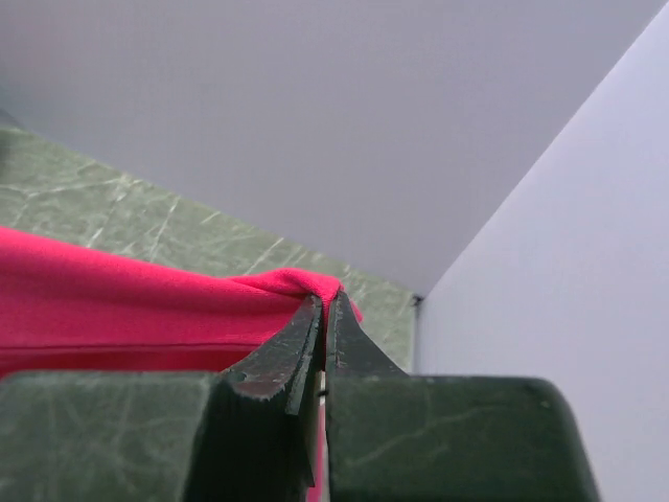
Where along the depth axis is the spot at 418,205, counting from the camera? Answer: 81.7 cm.
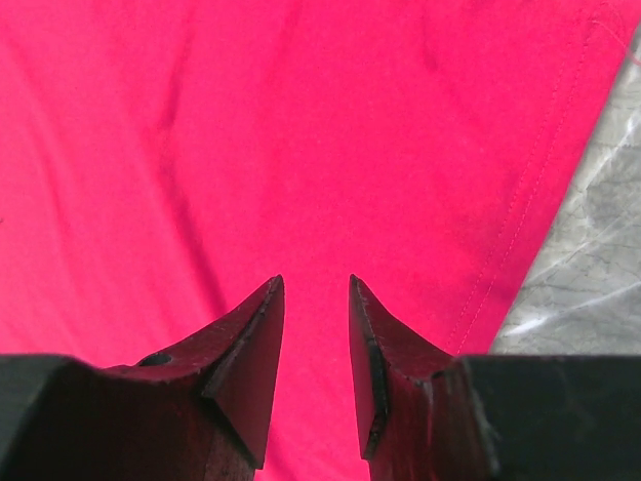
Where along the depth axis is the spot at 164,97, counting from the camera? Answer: 24.3 cm.
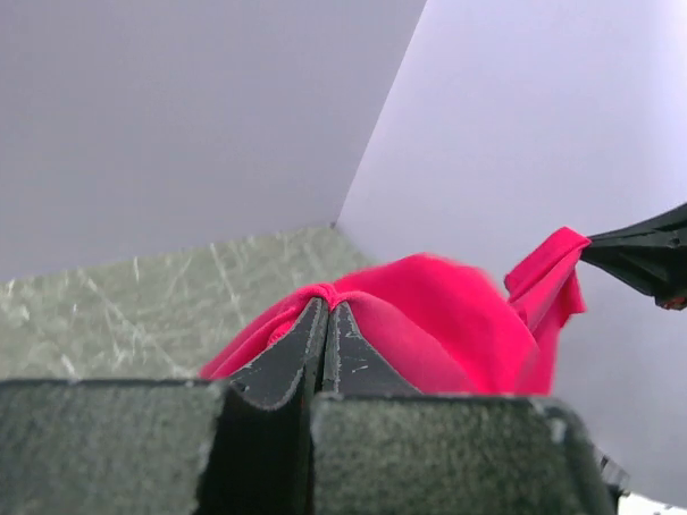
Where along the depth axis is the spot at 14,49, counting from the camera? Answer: 49.9 cm.
